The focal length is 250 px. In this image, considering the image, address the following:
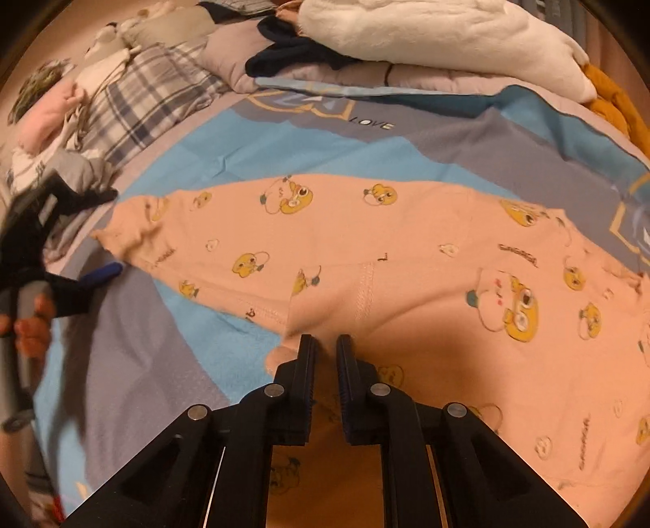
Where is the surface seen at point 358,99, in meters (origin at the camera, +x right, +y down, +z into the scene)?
(0.052, -0.283, 0.320)

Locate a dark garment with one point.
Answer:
(293,53)

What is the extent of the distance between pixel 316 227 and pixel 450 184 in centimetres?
11.5

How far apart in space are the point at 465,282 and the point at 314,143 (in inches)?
8.68

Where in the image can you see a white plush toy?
[439,36]

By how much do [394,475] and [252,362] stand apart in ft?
0.340

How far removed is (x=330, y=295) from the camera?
5.26 inches

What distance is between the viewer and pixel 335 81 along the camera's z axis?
1.166ft

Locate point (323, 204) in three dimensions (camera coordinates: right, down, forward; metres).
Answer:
(-0.001, -0.057, 0.186)

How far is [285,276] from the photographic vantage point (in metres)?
0.154

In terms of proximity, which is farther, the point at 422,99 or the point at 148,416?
the point at 422,99

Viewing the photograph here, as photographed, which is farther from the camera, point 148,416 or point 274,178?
point 274,178

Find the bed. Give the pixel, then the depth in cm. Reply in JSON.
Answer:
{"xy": [284, 154], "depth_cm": 24.8}

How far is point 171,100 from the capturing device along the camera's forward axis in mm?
438

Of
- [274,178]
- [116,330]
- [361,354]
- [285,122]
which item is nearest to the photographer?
[361,354]

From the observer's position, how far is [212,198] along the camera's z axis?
224mm

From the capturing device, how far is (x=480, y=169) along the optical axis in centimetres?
18.7

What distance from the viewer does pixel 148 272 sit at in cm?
18.8

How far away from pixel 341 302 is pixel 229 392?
80 mm

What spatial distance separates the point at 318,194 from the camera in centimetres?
19.4
